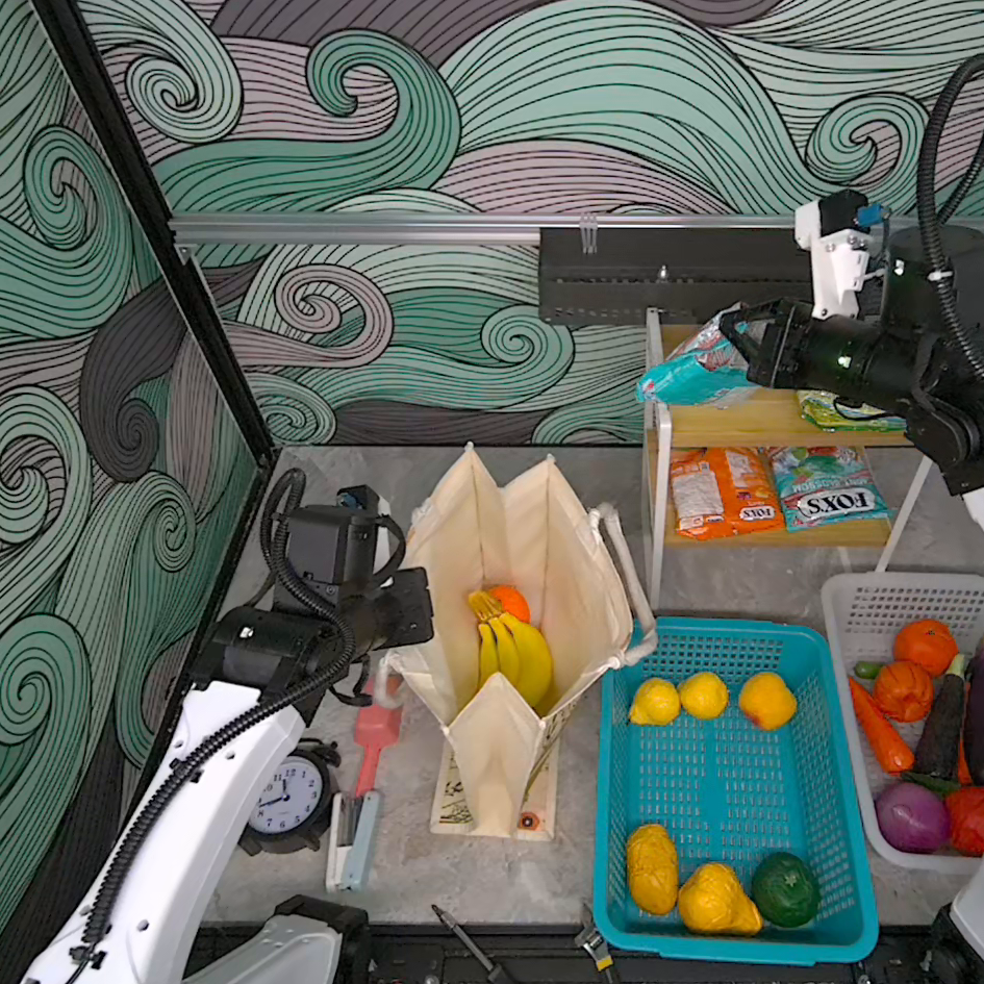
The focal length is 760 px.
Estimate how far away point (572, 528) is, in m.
0.806
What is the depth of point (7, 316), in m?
0.735
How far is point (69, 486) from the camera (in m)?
0.820
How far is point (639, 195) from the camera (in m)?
0.953
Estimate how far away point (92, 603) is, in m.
0.863
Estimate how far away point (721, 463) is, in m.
0.954
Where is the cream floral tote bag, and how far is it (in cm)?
(535, 589), 104.3 cm
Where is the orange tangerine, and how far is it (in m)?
(509, 599), 0.982 m
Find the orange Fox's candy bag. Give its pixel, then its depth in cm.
(715, 493), 93.3 cm
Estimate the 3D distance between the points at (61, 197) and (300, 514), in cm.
55.1
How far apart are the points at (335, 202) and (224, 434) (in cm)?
41.7
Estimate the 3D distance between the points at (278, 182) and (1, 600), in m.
0.563
